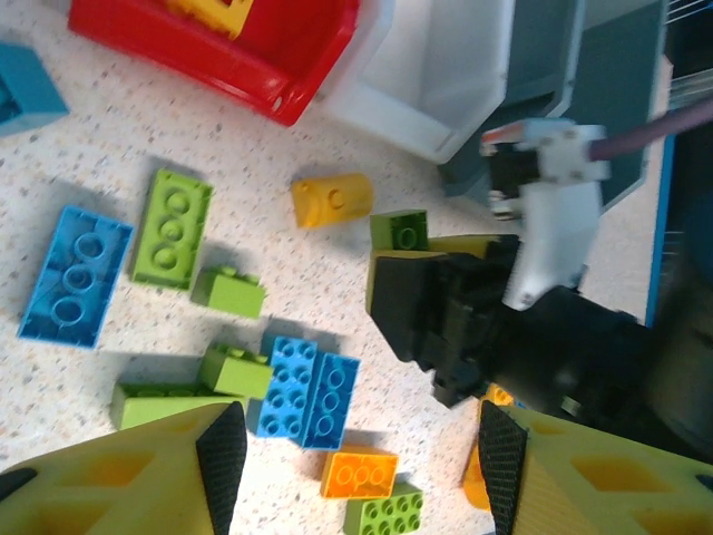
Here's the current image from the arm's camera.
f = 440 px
| camera range to pixel column 607, row 351 | 16.5 cm |
| 3D dist pixel column 476, row 302 to the orange lego seen at column 359, row 474 | 20.2 cm |
| the orange lego seen at column 359, row 474 depth value | 31.6 cm |
| pixel column 476, row 302 distance to camera | 17.5 cm |
| closest between pixel column 402, row 312 and pixel column 479, row 35 | Pixel column 402, row 312 |
| true distance pixel column 115, row 387 to pixel column 607, row 351 | 24.0 cm |
| pixel column 140, row 287 depth value | 24.2 cm |
